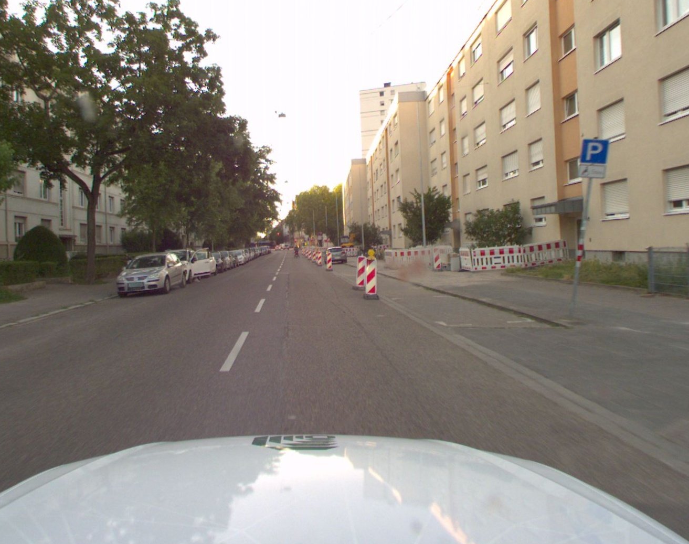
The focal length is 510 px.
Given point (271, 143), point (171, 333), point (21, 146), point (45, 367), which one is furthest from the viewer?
point (271, 143)

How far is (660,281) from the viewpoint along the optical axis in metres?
13.0

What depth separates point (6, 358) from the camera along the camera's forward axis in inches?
277

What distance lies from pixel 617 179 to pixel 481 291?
26.6 ft

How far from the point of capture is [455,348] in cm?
778

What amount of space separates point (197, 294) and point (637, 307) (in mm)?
12248

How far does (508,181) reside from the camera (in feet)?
97.3

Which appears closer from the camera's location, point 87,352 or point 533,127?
point 87,352

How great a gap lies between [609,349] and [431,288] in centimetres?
1022

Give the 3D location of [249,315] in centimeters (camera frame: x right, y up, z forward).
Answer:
(-224, -97, 1163)

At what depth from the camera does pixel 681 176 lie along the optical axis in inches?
641

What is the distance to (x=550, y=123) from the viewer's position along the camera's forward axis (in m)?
24.0

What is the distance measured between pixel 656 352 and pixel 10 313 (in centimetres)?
1399

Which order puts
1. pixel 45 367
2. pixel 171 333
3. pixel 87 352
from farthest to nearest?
1. pixel 171 333
2. pixel 87 352
3. pixel 45 367

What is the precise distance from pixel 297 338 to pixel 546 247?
17.7 metres

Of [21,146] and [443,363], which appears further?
[21,146]

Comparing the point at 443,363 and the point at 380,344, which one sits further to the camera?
the point at 380,344

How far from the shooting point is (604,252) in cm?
2057

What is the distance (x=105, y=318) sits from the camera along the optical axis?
436 inches

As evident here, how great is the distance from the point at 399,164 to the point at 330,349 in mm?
45521

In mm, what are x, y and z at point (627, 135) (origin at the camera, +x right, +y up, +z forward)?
(9563, 4667, 18443)

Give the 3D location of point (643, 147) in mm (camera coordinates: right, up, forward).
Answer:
(9610, 4053, 17648)

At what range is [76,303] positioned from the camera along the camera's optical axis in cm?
1521
